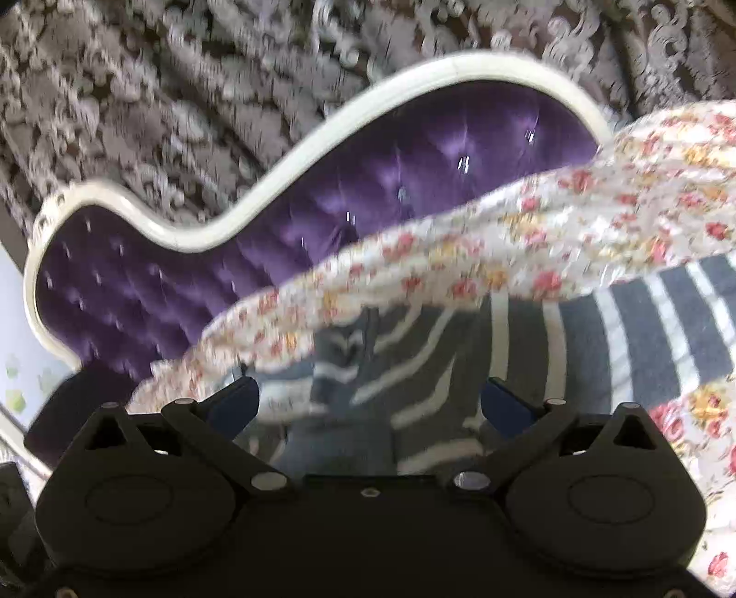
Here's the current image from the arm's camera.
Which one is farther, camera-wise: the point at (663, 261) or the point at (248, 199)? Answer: I think the point at (248, 199).
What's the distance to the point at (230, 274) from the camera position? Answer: It's 23.8 inches away.
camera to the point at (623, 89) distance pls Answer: It's about 12.8 inches away.
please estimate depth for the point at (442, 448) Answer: Roughly 7.4 inches from the viewpoint.
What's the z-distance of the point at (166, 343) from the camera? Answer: Approximately 26.9 inches.
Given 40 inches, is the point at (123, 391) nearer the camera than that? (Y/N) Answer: Y
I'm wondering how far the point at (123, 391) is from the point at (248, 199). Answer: My estimate is 21.9 inches.
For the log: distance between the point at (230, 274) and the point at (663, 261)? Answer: Straight line: 25.2 inches.
